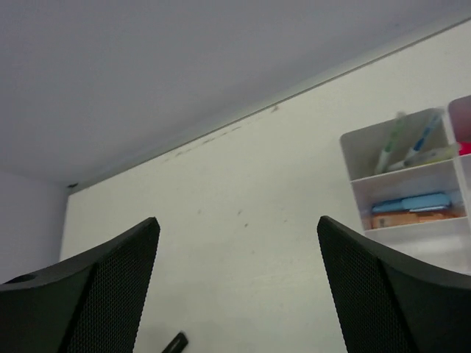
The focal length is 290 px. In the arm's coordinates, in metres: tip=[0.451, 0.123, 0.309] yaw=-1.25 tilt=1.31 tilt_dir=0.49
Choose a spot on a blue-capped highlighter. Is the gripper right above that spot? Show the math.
Blue-capped highlighter: at (436, 201)
Where the gripper would land: (362, 265)
Offset right in the image ≈ 0.099 m
Offset up in the image ≈ 0.066 m
Image right, in the arm's axes = (cos(yaw), sin(yaw)) = (cos(-1.25), sin(-1.25)) = (0.315, -0.949)
Image up, in the arm's axes = (-sin(yaw), cos(yaw)) = (0.949, 0.315)
Move = offset right · image right + offset up · image up = 0.099 · (0.315, -0.949) + 0.066 · (0.949, 0.315) = (0.094, -0.073) m
Goal = tip + move = (0.451, 0.123) + (0.094, -0.073) = (0.545, 0.050) m
Distance to move = √(0.094² + (-0.073)²) = 0.119 m
Lined up (within 0.02 m)? 0.119 ≥ 0.02, so no
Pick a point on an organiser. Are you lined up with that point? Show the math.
Organiser: at (440, 243)
Where the gripper would land: (362, 265)
Offset right in the image ≈ 0.093 m
Offset up in the image ≈ 0.019 m
Image right, in the arm's axes = (cos(yaw), sin(yaw)) = (cos(-1.25), sin(-1.25)) = (0.315, -0.949)
Image up, in the arm's axes = (-sin(yaw), cos(yaw)) = (0.949, 0.315)
Move = offset right · image right + offset up · image up = 0.093 · (0.315, -0.949) + 0.019 · (0.949, 0.315) = (0.047, -0.082) m
Goal = tip + move = (0.451, 0.123) + (0.047, -0.082) = (0.498, 0.041) m
Distance to move = √(0.047² + (-0.082)²) = 0.095 m
Lined up (within 0.02 m)? 0.095 ≥ 0.02, so no
